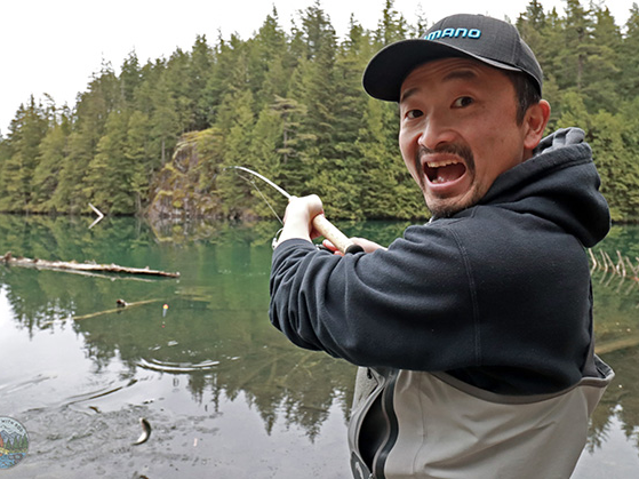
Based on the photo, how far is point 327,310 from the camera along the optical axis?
109 cm

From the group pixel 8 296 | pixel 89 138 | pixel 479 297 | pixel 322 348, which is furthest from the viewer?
pixel 89 138

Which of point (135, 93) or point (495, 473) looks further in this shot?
point (135, 93)

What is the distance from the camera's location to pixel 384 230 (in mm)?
28889

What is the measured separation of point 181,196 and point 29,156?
960 inches

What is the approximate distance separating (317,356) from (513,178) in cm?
618

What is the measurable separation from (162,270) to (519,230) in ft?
48.3

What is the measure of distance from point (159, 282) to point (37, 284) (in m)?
2.72

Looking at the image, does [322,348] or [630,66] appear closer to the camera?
[322,348]

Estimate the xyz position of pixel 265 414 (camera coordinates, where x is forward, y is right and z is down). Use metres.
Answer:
(5.20, -0.52, 1.70)

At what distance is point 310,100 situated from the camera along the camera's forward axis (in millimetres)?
38070

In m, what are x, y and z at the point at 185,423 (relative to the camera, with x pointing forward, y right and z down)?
(5.01, -1.25, 1.72)

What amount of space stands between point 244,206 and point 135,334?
1387 inches

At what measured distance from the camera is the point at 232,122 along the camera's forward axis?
147 ft

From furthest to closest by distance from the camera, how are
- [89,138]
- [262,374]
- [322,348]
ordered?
[89,138] → [262,374] → [322,348]

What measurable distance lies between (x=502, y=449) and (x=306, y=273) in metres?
0.54

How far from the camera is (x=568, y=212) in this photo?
3.41ft

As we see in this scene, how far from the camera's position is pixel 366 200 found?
3891cm

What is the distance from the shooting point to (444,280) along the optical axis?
97 centimetres

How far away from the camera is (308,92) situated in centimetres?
3785

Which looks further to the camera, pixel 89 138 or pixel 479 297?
pixel 89 138

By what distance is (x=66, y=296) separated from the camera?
11098 mm

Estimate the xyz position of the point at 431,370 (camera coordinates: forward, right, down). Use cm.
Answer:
(105, 22, 26)
